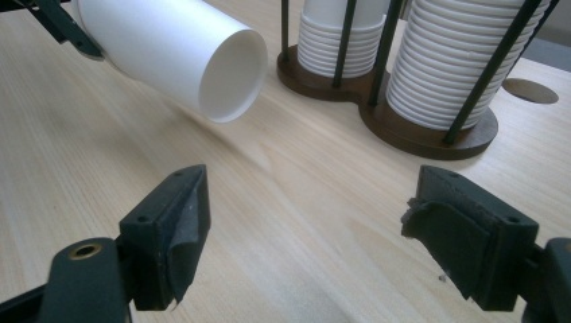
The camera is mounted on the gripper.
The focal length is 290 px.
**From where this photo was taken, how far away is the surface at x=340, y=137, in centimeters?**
It's about 22.4 centimeters away.

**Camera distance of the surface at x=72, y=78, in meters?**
Close to 0.272 meters.

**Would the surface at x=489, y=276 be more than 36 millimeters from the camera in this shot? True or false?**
true

